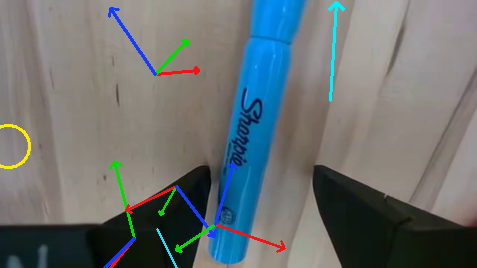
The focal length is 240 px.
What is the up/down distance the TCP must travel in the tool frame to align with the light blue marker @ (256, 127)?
Approximately 2.9 centimetres up.
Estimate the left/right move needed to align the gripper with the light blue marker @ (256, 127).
Close to 0.4 centimetres left.
